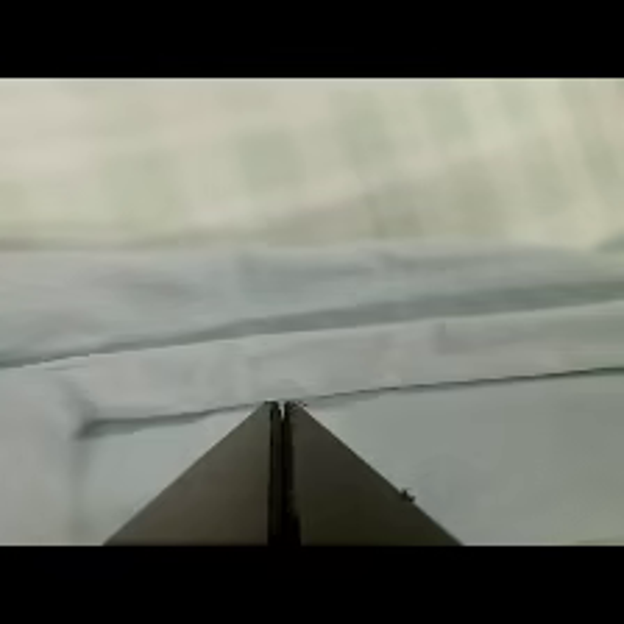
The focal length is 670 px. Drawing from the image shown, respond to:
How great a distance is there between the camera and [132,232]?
0.334m

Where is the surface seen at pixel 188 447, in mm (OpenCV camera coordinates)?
(-51, 61, 330)

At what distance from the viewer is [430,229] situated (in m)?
0.436

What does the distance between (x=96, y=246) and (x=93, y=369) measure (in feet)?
0.196

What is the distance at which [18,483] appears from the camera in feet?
0.946

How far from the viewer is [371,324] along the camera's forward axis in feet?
1.313

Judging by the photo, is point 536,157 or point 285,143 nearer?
point 285,143

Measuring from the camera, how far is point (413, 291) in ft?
1.382

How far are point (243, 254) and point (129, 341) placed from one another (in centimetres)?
8.0

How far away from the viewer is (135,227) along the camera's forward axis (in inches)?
13.20

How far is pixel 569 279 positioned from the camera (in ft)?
1.620

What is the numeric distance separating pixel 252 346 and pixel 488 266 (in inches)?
7.57

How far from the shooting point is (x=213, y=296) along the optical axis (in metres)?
0.350

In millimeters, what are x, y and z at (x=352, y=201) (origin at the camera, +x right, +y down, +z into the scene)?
(37, -74, 408)

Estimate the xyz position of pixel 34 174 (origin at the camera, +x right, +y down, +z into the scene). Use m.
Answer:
(-0.120, -0.070, 0.315)

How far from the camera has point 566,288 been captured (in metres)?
0.492

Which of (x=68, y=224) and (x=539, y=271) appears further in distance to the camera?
(x=539, y=271)

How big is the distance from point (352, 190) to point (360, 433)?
14.6cm

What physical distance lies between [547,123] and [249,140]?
26.1 centimetres

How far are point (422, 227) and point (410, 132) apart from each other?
0.211 feet

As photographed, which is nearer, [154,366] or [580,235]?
[154,366]

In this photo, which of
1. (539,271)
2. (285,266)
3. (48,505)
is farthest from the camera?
(539,271)

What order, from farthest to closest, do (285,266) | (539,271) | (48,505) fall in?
1. (539,271)
2. (285,266)
3. (48,505)
